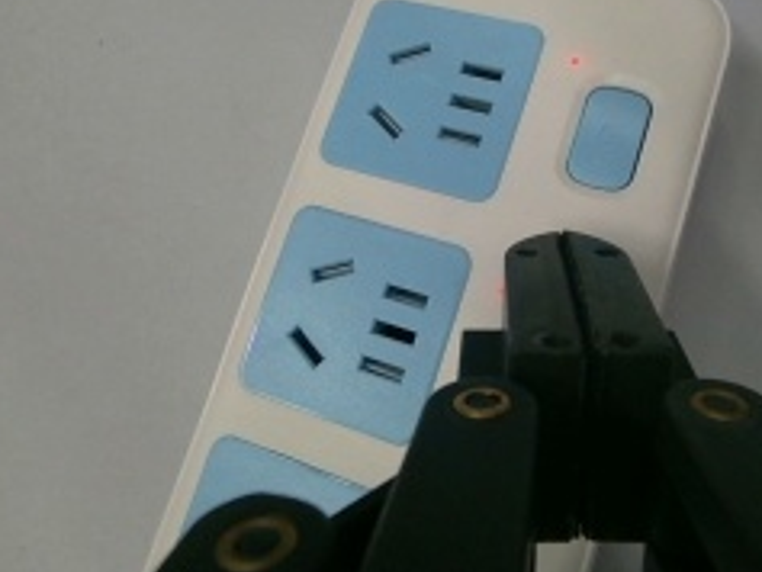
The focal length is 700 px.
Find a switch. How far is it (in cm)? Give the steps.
Location: (609, 139)
Endpoints: (593, 187), (625, 90)
Size in pixels = √((625 − 593)² + (187 − 90)²) = 102 px
Physical size ≈ 1.8 cm
Depth = focal length × physical size / size in pixels = 700 × 1.8 / 102 = 12.4 cm
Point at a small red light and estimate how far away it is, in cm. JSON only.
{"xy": [573, 62], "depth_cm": 12.1}
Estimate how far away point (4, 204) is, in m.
0.177
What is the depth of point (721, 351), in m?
0.134
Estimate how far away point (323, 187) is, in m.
0.125
